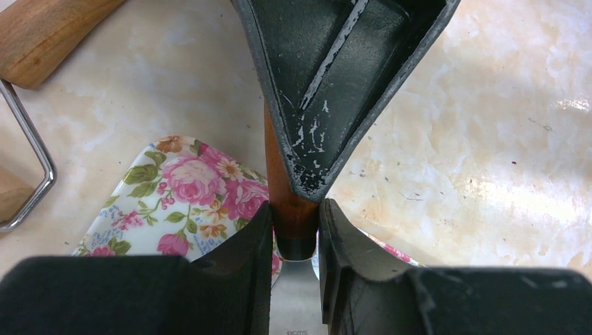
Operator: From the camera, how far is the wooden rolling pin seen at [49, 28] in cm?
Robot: 14.2 cm.
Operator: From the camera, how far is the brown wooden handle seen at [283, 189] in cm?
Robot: 12.6 cm.
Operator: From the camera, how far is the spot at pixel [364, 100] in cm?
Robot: 10.2 cm.
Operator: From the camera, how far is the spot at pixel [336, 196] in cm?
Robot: 18.9 cm.
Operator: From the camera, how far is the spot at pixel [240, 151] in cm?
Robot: 18.0 cm.
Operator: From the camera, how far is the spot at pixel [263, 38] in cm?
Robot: 9.1 cm.
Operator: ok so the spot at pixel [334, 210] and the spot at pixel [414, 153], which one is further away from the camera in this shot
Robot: The spot at pixel [414, 153].
